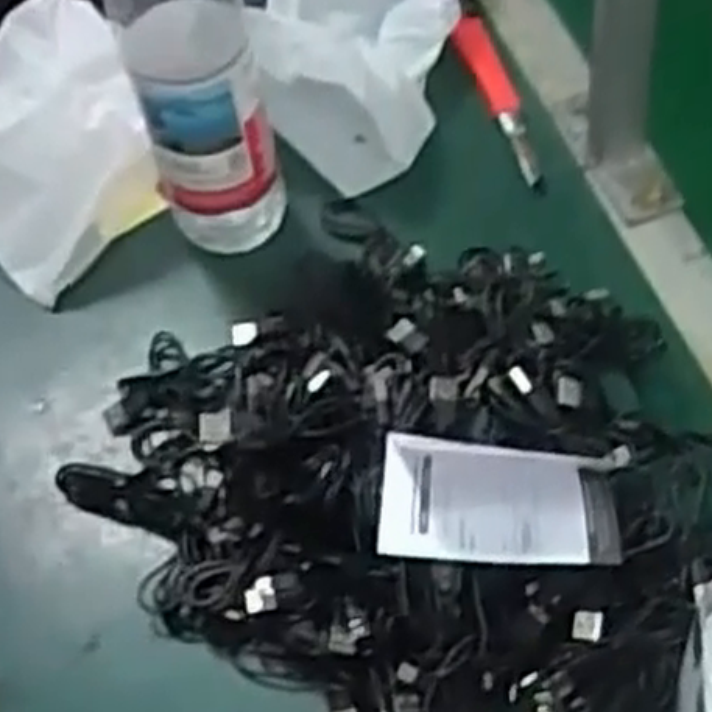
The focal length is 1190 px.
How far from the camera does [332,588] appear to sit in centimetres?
53.3

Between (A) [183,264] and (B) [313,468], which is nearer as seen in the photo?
(B) [313,468]

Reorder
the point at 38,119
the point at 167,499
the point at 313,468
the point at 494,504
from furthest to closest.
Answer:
the point at 38,119
the point at 167,499
the point at 313,468
the point at 494,504

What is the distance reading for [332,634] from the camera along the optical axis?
0.530 metres

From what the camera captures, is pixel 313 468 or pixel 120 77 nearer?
pixel 313 468

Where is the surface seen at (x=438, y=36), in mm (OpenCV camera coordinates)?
(53, -198, 774)

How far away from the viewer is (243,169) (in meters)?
0.671

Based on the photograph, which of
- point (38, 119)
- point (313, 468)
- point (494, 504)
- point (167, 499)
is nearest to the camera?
point (494, 504)

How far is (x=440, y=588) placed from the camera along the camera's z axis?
50.4 cm

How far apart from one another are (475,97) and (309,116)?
0.358 ft

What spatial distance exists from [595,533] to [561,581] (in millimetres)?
46

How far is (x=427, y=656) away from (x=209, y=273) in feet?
1.048

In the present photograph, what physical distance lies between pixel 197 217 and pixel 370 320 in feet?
0.403

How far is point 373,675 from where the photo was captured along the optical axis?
52.3cm

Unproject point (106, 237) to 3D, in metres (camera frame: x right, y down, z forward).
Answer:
(-0.146, -0.068, 0.740)

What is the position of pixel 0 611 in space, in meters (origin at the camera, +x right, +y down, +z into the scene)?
(-0.173, 0.125, 0.594)

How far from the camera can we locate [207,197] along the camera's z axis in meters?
0.686

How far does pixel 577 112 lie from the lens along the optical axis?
0.760m

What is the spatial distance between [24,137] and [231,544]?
274 millimetres

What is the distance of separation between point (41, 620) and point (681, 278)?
1.268 feet

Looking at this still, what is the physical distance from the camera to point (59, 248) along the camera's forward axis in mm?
707

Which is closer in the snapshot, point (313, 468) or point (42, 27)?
point (313, 468)

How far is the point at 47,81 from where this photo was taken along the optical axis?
27.99 inches
